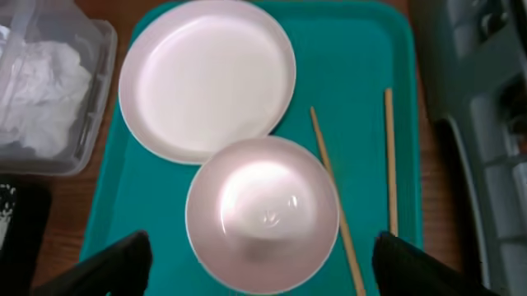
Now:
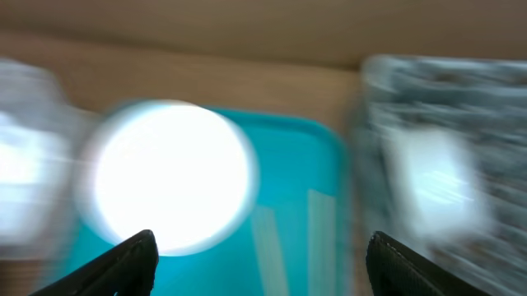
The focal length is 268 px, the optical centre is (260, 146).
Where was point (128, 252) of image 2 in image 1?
on the gripper
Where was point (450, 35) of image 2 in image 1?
out of view
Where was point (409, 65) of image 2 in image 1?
out of view
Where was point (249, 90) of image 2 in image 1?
out of view
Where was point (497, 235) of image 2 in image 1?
out of view
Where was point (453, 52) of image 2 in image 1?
out of view
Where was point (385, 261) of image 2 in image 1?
on the gripper
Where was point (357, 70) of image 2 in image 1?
out of view
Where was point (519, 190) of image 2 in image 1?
out of view
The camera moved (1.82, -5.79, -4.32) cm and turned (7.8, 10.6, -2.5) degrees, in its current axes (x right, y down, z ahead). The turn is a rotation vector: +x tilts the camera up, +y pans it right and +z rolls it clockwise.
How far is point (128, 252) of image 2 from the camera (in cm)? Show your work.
Same point in image 1: it moves with the camera, so can't triangulate
Estimated depth ≈ 7.6 cm
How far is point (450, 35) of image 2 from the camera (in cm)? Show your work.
Same point in image 1: out of view, so can't triangulate
Estimated depth ≈ 36.2 cm
